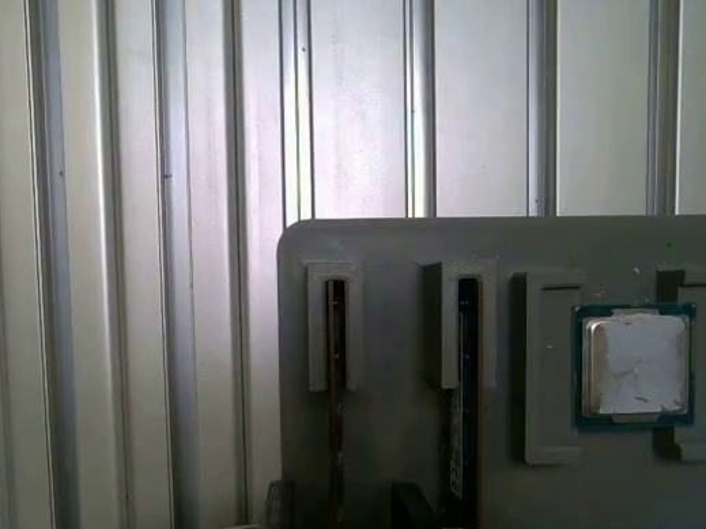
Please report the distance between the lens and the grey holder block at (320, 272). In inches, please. about 5.8 in
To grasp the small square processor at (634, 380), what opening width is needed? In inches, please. about 1.3 in
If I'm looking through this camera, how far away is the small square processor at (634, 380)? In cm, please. about 15.7 cm
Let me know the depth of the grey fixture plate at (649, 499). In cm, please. about 17.1 cm
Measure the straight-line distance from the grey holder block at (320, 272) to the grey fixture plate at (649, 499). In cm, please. about 13.0 cm
